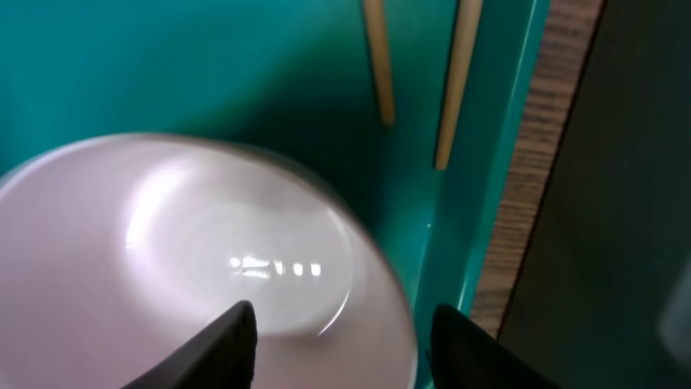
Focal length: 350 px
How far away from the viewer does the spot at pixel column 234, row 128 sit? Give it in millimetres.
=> 129
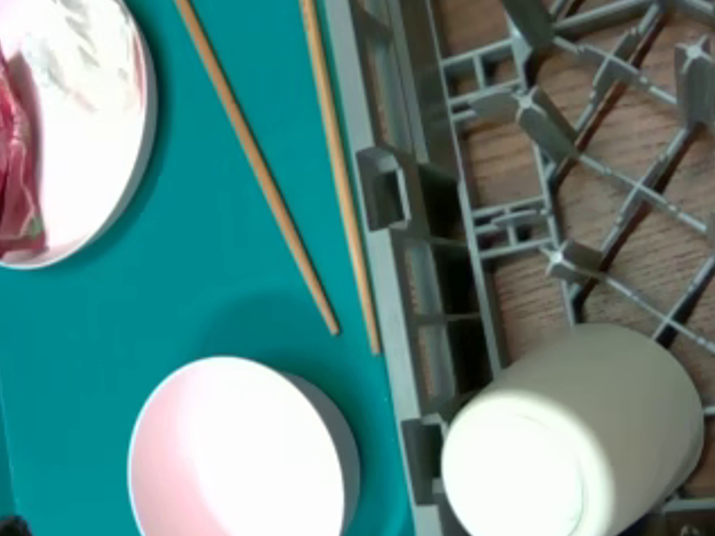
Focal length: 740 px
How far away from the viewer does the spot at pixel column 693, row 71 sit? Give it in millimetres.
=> 228
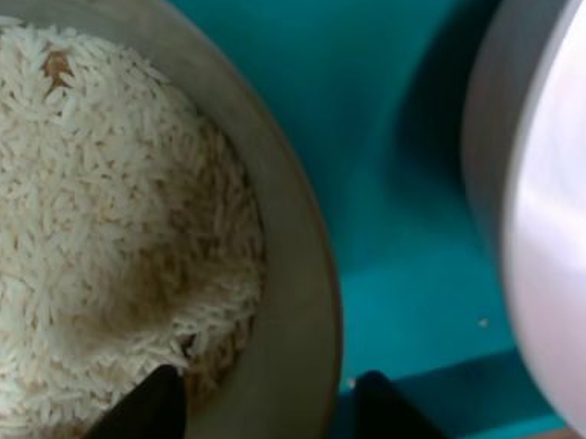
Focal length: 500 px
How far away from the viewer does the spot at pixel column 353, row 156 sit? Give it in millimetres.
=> 112
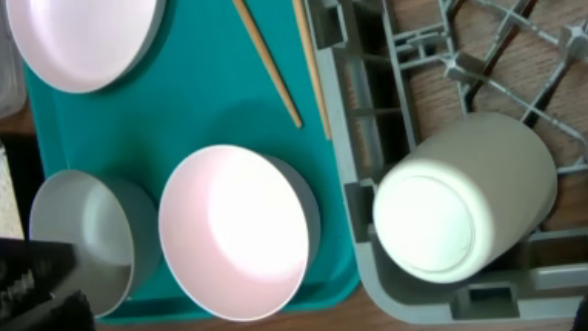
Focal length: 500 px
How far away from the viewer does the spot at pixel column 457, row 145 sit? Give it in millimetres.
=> 217
